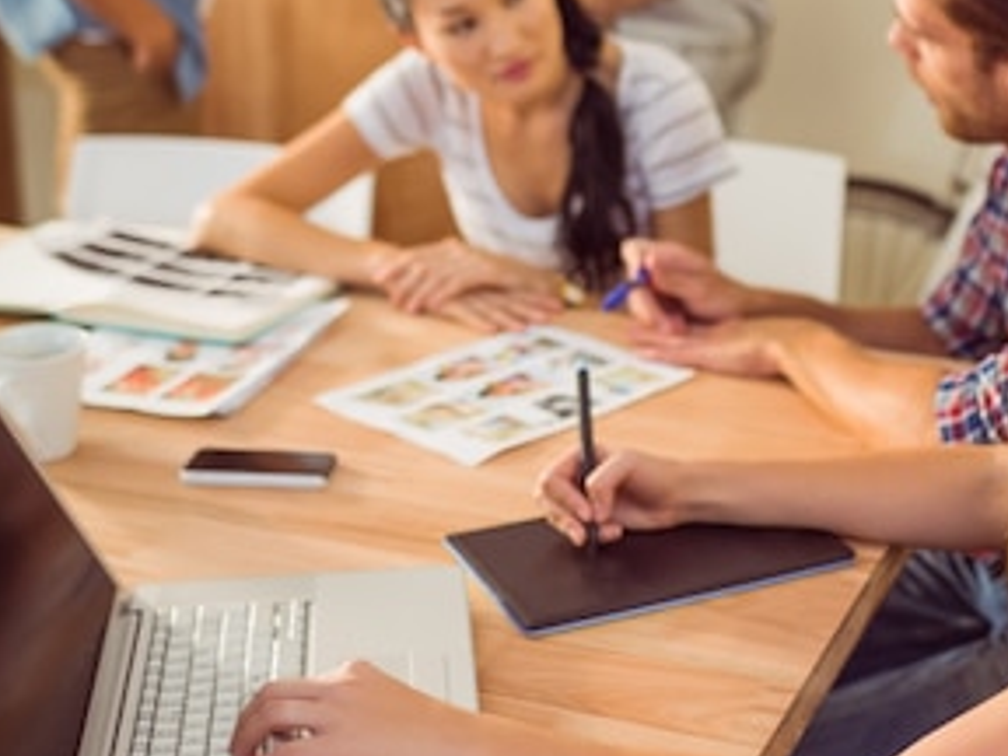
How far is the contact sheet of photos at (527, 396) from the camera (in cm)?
163.6
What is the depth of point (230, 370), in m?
1.645
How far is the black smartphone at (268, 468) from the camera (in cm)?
142.9
